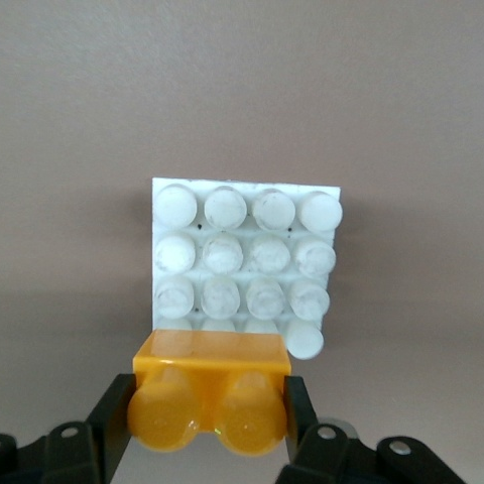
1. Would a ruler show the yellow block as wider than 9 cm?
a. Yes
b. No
b
